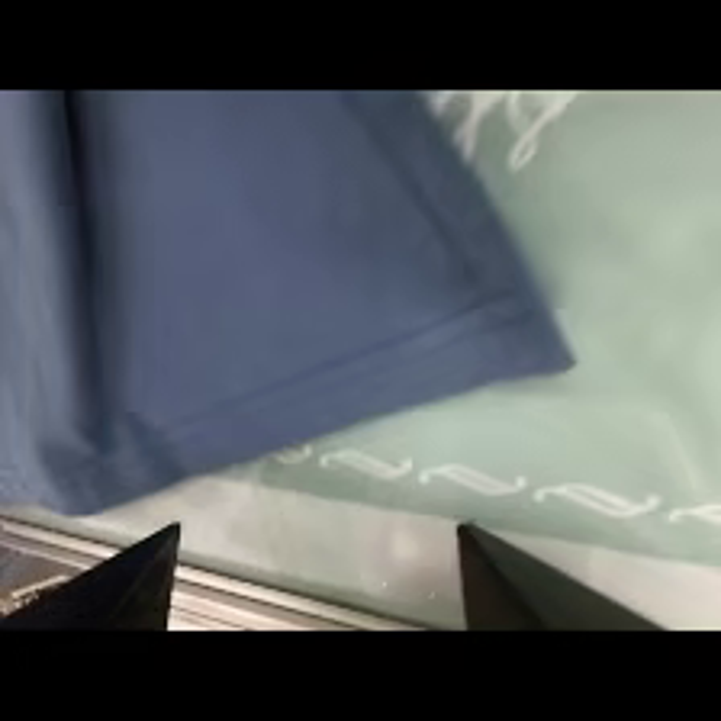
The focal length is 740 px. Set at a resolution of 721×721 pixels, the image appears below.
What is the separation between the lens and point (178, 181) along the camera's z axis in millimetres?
226

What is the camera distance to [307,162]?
203 millimetres

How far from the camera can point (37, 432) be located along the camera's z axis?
327 millimetres

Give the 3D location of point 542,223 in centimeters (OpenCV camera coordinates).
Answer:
(5.9, -4.5, 18.9)

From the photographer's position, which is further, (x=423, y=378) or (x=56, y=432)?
(x=56, y=432)

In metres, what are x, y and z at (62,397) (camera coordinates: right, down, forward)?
(-0.102, -0.001, 0.301)

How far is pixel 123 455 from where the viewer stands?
0.322 meters

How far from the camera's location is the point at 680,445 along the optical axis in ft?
0.689

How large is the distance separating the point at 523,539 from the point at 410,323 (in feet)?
0.305

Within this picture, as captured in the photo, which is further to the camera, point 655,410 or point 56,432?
point 56,432

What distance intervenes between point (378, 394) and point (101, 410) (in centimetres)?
12.6

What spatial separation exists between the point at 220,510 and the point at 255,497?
25mm

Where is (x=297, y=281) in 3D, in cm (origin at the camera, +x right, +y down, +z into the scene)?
(-0.5, -3.7, 23.0)

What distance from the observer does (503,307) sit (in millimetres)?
207

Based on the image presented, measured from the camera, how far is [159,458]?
316 millimetres

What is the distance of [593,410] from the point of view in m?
0.215

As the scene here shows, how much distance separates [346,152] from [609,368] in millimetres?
93

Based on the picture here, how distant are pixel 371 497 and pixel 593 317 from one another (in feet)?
0.377

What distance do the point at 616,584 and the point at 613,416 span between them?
7.3 centimetres

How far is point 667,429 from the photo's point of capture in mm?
209

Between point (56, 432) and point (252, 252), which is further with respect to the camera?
point (56, 432)
